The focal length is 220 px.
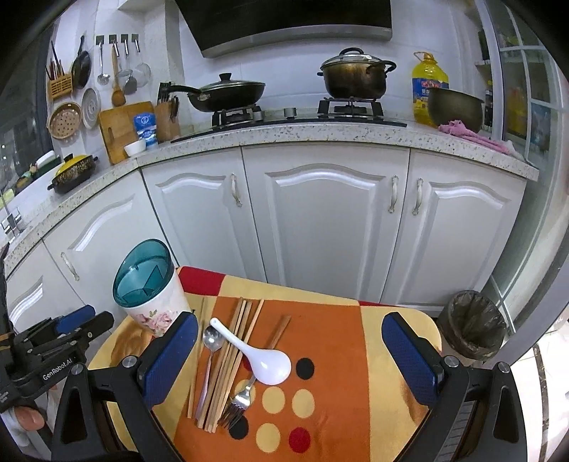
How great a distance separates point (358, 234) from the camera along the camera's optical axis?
0.626m

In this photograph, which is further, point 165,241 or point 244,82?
point 165,241

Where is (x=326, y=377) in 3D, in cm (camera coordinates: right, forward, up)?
(5.6, 26.4, -17.3)

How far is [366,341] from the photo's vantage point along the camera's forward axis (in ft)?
0.983

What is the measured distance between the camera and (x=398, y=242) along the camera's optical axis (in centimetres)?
60.4

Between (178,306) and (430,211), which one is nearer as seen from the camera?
(178,306)

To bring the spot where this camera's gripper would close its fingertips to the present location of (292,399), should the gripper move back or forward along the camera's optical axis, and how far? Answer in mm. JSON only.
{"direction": "forward", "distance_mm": 114}

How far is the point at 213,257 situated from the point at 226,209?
0.839ft

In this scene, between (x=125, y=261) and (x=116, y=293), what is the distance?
0.061m

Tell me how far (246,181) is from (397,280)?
1.953 ft

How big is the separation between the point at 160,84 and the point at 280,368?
1252 mm

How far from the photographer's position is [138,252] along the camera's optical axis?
1.059 ft

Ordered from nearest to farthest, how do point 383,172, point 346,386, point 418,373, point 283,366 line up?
point 418,373, point 346,386, point 283,366, point 383,172

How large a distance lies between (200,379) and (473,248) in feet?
2.672

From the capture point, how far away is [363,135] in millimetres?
428

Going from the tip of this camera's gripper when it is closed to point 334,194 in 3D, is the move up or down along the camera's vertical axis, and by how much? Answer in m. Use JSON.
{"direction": "up", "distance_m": 0.194}

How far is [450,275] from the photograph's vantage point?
0.618m

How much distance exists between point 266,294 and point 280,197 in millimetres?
320

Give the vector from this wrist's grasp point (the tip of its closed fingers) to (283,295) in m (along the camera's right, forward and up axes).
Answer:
(-0.007, 0.267, -0.042)

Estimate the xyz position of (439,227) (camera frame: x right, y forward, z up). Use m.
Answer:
(0.451, 0.530, 0.073)

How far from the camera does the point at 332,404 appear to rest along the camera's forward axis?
230mm

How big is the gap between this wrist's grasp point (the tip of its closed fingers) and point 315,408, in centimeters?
19.7

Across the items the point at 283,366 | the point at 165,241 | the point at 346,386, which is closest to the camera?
the point at 346,386

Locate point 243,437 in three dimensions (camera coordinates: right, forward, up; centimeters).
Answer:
(-5.5, 20.0, -23.5)

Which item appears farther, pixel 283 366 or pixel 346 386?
pixel 283 366

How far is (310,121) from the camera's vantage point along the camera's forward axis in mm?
491

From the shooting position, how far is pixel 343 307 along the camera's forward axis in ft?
1.175
